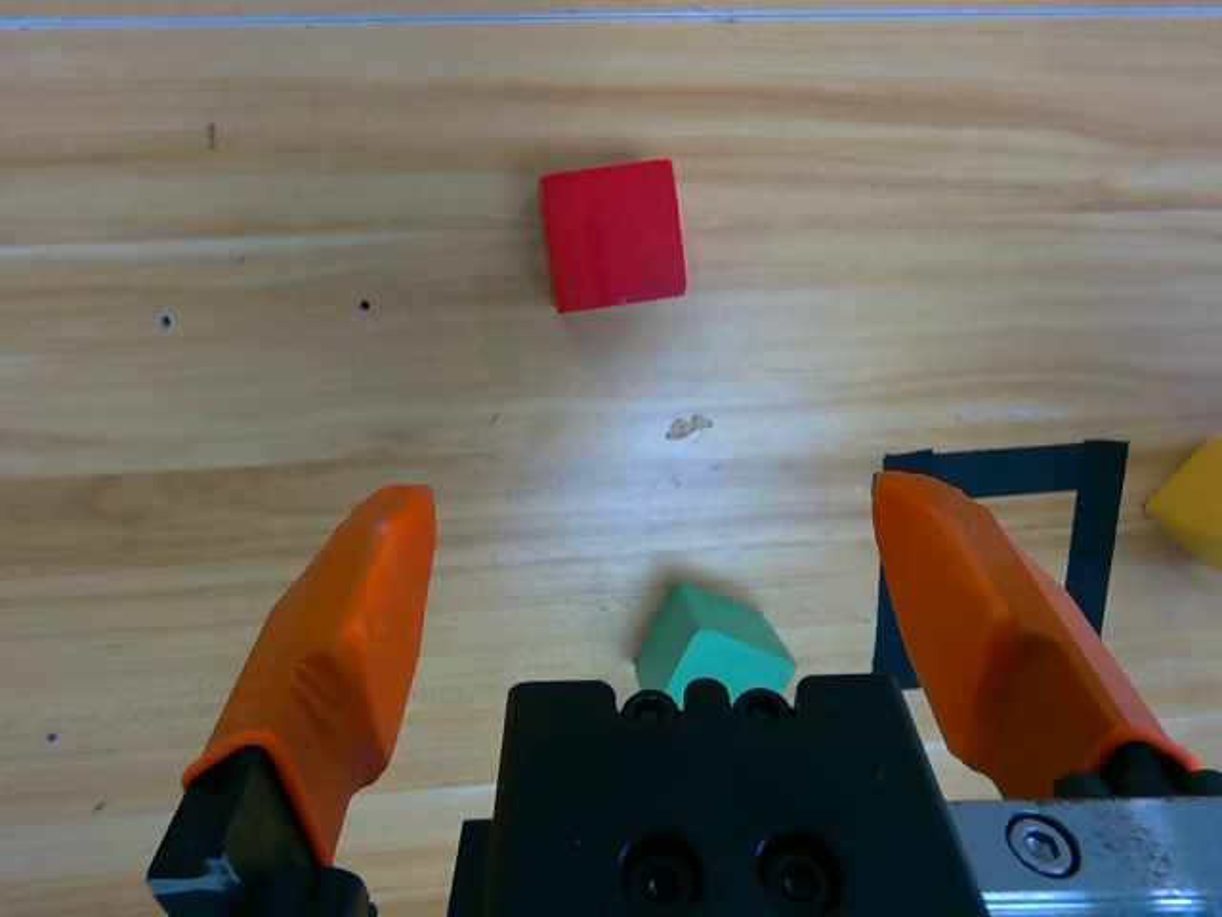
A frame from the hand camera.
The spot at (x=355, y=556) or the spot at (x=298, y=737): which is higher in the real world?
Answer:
the spot at (x=298, y=737)
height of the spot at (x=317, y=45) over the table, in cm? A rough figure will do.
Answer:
0cm
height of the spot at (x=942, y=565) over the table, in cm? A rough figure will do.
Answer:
17cm
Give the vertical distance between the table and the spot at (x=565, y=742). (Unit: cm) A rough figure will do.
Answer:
21cm
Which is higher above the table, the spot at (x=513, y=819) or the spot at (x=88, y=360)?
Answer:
the spot at (x=513, y=819)
